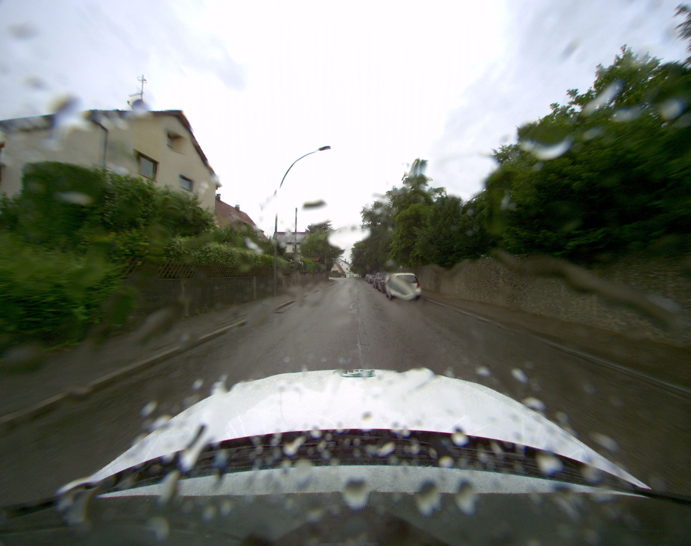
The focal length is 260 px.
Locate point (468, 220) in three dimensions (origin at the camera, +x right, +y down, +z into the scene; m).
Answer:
(6.87, -2.90, 15.01)

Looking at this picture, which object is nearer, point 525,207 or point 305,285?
point 525,207

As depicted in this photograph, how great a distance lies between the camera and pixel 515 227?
25.5 ft

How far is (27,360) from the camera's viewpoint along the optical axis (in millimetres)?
4247

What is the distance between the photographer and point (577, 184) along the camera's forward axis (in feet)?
19.8

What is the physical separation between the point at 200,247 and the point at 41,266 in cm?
499

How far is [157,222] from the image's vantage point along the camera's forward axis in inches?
320

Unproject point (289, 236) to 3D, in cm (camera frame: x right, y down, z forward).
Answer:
(-1401, -790, 5938)

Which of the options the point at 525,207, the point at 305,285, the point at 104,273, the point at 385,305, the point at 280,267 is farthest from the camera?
the point at 305,285

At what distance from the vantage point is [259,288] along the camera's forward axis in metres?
15.3

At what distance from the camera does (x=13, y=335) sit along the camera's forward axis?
430 cm

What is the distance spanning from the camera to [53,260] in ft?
17.4

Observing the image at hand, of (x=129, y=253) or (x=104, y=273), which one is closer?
(x=104, y=273)

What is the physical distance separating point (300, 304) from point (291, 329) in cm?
605

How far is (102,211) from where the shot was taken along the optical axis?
694 cm

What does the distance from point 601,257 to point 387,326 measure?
223 inches

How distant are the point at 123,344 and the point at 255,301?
8.28 m

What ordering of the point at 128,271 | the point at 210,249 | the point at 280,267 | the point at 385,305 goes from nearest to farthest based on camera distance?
1. the point at 128,271
2. the point at 210,249
3. the point at 385,305
4. the point at 280,267

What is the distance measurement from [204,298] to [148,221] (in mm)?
3146

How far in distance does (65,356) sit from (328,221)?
249 feet

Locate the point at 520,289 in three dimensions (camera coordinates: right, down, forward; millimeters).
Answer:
(6584, 708, 10001)

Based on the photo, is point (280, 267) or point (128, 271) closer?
point (128, 271)

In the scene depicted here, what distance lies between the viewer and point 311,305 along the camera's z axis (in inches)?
497
